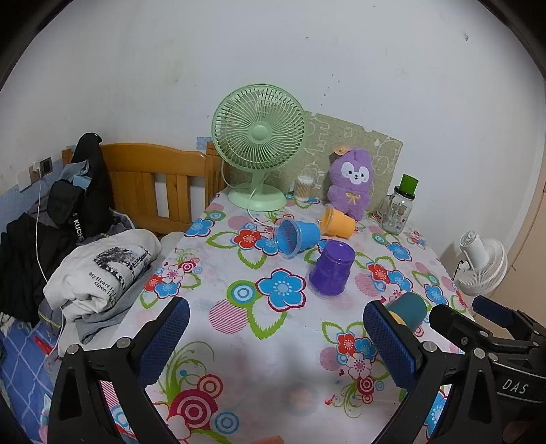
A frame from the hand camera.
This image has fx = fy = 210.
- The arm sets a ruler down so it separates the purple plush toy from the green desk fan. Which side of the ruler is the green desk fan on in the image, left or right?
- left
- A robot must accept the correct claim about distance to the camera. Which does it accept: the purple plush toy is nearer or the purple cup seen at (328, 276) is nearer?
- the purple cup is nearer
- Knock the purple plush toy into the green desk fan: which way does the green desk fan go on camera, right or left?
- left
